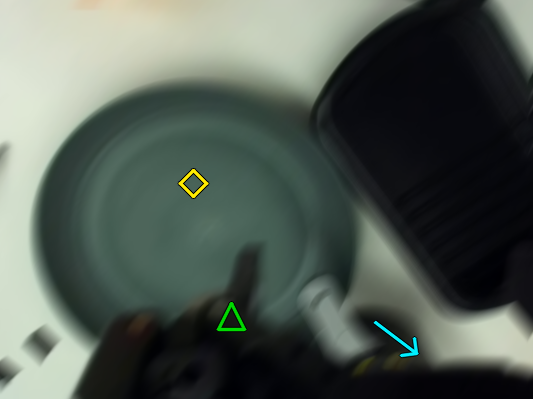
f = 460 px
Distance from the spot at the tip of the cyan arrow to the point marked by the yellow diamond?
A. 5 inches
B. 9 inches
B
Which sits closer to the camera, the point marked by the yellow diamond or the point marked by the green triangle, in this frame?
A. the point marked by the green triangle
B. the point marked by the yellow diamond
A
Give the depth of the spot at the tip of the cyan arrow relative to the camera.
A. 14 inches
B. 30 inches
A
